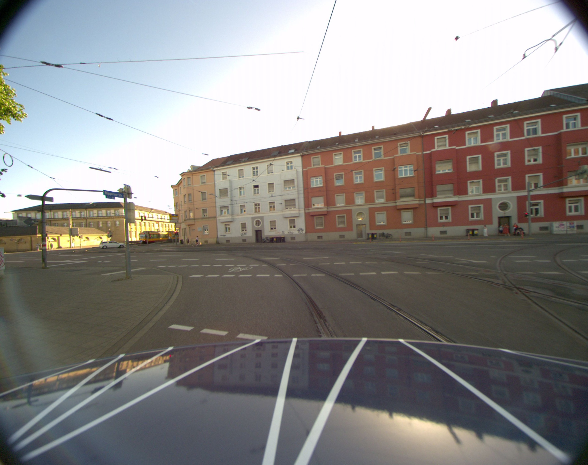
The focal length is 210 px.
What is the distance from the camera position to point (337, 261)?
10628mm

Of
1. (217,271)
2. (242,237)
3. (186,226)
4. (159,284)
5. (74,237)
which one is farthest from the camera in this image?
(74,237)

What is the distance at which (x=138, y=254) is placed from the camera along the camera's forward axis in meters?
23.6

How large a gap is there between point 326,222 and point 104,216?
270 ft

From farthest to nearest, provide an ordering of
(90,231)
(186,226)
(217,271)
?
(90,231), (186,226), (217,271)

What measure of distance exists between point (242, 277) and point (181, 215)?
50429 mm

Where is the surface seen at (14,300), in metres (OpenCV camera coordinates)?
(-8.72, 2.03, 6.42)

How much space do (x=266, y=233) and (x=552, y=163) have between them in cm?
3989

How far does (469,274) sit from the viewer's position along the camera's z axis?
6652mm

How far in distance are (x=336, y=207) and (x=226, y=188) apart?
2110 centimetres

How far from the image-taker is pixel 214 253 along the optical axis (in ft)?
64.5

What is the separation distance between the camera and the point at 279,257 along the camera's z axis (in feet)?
45.8

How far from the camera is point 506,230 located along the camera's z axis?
2615cm

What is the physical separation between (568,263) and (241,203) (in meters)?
38.1

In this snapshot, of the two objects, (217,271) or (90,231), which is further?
(90,231)

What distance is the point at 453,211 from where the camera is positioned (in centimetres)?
2885

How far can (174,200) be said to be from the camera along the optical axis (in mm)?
52654

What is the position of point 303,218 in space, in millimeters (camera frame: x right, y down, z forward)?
(1473, -2756, 35477)

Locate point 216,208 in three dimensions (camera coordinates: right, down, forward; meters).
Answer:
(-15.48, -5.26, 40.85)

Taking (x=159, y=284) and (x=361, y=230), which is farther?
(x=361, y=230)

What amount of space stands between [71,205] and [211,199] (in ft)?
240

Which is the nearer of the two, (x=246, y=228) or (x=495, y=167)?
(x=495, y=167)

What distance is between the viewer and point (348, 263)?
9.81 meters
